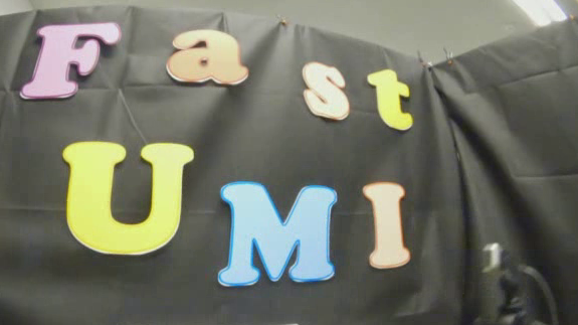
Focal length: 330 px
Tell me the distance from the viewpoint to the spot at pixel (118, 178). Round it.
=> 0.76 m.
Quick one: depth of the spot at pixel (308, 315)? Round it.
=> Around 0.86 m.
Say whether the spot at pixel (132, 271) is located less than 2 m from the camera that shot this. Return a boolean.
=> True
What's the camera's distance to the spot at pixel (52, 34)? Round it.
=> Approximately 0.82 m.
